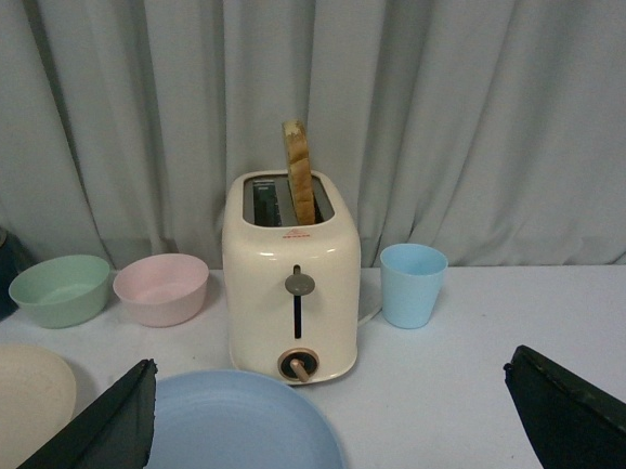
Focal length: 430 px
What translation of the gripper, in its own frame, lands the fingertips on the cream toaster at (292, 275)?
Right: 0.2 centimeters, down: 11.9 centimeters, forward: 23.3 centimeters.
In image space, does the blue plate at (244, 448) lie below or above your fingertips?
Below.
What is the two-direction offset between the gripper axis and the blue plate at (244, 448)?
Left: 4.0 centimeters, down: 25.6 centimeters.
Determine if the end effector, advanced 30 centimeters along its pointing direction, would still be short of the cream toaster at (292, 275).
no
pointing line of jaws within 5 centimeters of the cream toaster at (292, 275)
no
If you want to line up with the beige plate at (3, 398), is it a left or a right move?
Left.
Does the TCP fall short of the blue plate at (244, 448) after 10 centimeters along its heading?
yes
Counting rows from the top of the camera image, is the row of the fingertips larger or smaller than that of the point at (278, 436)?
Smaller.
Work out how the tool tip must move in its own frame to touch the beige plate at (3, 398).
Left: 28.5 centimeters, down: 25.9 centimeters, forward: 22.6 centimeters.
